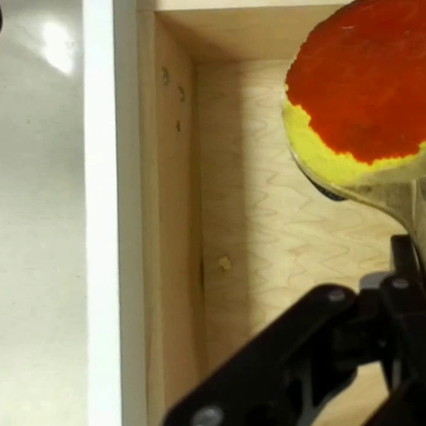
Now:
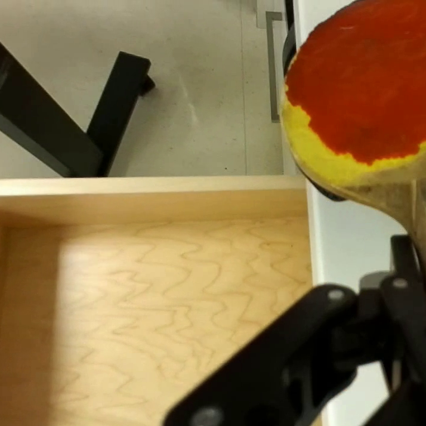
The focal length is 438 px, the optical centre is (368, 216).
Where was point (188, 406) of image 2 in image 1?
on the gripper
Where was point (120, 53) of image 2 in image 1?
out of view
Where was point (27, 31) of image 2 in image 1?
out of view
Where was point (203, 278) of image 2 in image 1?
hidden
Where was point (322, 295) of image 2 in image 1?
on the gripper
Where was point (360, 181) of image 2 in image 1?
moved
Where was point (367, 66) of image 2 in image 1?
moved
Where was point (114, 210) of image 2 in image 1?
[289, 37]
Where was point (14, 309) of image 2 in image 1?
[209, 135]
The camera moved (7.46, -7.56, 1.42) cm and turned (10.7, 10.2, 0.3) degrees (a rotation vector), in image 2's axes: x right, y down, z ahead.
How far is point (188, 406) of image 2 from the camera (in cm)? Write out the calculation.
Match in image 1: it moves with the camera, so can't triangulate
Depth ≈ 8.2 cm
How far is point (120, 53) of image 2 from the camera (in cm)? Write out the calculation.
Match in image 1: out of view, so can't triangulate
Depth ≈ 106.2 cm
